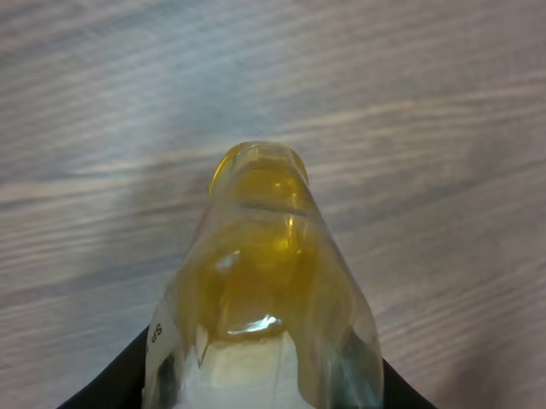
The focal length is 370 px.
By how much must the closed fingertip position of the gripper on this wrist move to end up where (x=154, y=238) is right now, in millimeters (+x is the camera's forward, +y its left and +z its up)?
(164, 78, 10)

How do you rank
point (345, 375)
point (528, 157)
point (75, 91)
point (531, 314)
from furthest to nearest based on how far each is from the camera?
point (531, 314) > point (528, 157) > point (75, 91) > point (345, 375)

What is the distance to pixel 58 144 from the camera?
235 millimetres

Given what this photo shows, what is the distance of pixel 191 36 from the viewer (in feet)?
0.81

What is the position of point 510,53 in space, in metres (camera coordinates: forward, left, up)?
(0.307, -0.190, 0.121)

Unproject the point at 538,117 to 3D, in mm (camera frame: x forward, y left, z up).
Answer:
(322, -223, 73)

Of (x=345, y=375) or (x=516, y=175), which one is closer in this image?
(x=345, y=375)

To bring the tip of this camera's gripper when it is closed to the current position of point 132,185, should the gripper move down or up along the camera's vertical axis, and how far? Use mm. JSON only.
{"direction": "up", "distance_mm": 47}

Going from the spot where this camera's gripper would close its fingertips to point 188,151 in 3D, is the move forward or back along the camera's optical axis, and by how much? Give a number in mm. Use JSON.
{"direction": "forward", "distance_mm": 161}

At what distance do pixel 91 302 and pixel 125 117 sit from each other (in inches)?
5.23

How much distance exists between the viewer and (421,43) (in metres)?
0.29

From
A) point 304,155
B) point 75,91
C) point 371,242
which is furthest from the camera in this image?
point 371,242

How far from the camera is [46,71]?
0.745 feet

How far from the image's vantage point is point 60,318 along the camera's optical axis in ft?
0.82

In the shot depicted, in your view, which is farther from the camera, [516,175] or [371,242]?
[516,175]

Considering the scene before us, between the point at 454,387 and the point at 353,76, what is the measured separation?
29.1 cm

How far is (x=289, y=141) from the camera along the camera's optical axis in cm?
27.3

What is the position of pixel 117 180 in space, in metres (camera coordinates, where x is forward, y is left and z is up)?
(0.247, 0.107, 0.017)

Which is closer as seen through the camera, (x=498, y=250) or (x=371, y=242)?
(x=371, y=242)

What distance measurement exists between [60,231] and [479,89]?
13.18 inches

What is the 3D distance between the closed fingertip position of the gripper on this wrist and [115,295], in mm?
197

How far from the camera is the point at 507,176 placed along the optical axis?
0.32 metres

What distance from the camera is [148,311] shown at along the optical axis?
266 mm

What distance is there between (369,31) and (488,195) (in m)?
0.17

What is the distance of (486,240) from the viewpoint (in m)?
0.33

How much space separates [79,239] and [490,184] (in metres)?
0.33

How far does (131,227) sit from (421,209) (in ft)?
0.74
